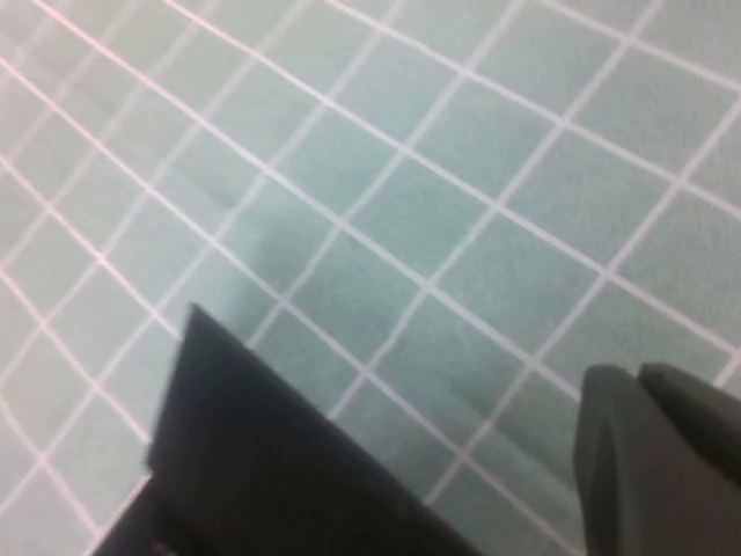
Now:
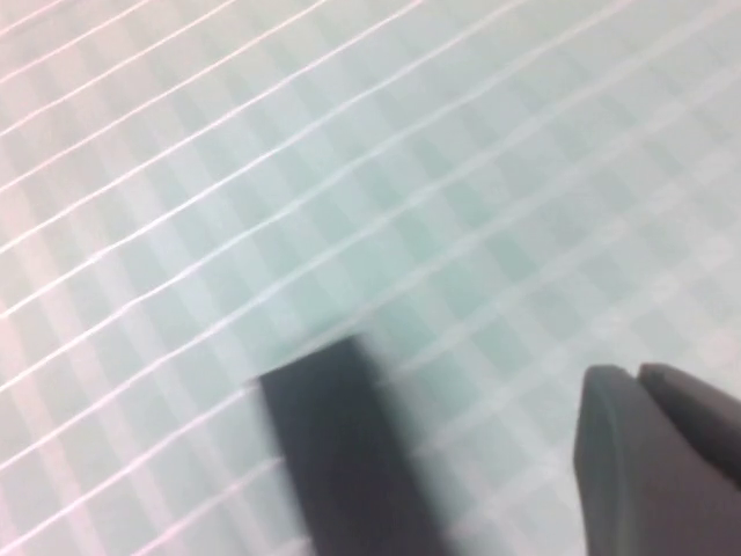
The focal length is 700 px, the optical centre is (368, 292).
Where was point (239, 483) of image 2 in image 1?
out of view
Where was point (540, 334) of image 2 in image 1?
[483, 317]
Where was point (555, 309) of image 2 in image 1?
[496, 273]
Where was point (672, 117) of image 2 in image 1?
out of view
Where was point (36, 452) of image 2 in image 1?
out of view
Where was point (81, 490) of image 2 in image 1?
out of view
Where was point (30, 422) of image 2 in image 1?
out of view
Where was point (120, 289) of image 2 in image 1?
out of view
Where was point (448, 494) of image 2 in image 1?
out of view
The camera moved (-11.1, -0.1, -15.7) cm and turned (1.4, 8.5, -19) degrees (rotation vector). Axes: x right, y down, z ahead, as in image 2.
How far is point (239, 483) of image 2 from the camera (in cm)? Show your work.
Match in image 1: out of view, so can't triangulate
Depth by eye ≈ 42.5 cm
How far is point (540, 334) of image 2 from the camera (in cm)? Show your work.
Match in image 1: (483, 317)
Lens distortion: small
With the camera's turn undone = (483, 317) rotated by (-1.4, -8.5, 19) degrees = (363, 352)
Disparity in x = 363 − 540 = -177 px
Pixels from centre = 363 − 368 = -5 px
Depth = (focal length × move right − pixels from centre × move ahead) / disparity = (700 × (-11.1) − (-5) × (-15.7)) / (-177) = (-7770 − 78.5) / (-177) = -7848.5 / (-177) = 44.3 cm
